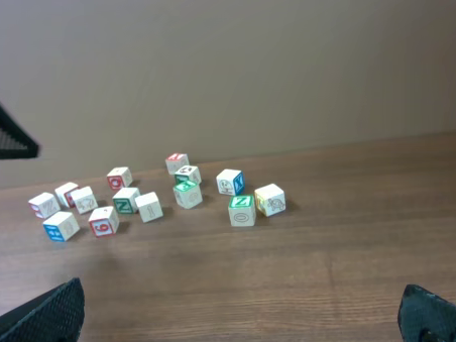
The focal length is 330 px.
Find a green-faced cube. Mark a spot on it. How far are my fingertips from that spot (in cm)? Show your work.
Where the fingertips would meet: at (241, 301), depth ≈ 9.5 cm
Green-faced cube: at (241, 210), depth ≈ 42.5 cm
Forward = object depth − fingertip depth = 42.5 − 9.5 = 33.0 cm
Right of the fingertips ≈ 0.0 cm
Down from the fingertips ≈ 0.3 cm
Distance = √(forward² + right² + down²) = √(33.0² + 0.0² + 0.3²) = 33.0 cm
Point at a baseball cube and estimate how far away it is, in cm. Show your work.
Position in the image: (105, 220)
Opposite edges: (89, 221), (118, 221)
Size in the image = 118 − 89 = 29 px
Physical size ≈ 3.9 cm
Depth = focal length × physical size / size in the image = 330 × 3.9 / 29 = 44.4 cm
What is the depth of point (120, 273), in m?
0.387
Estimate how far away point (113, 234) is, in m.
0.464
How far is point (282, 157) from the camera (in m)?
0.605
